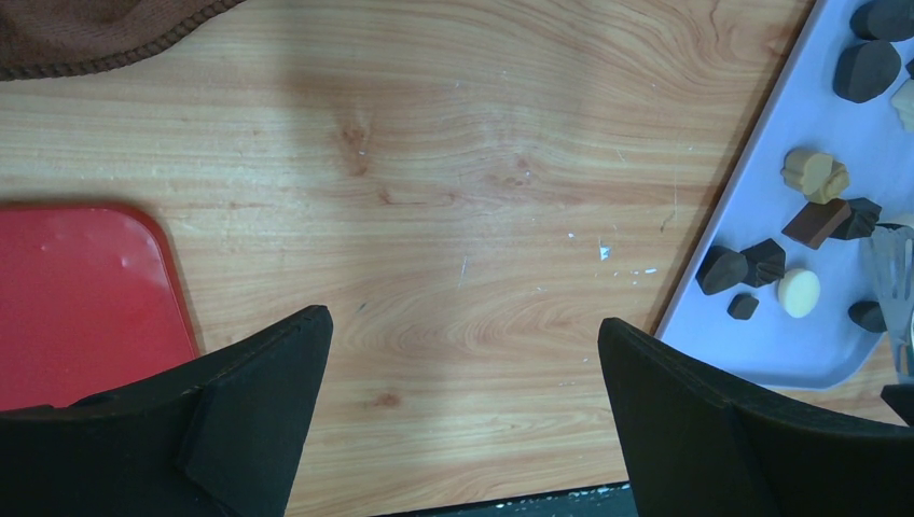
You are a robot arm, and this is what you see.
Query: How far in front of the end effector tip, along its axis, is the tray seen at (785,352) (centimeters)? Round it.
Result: 11 cm
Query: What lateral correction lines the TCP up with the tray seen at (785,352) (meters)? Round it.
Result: right: 0.27 m
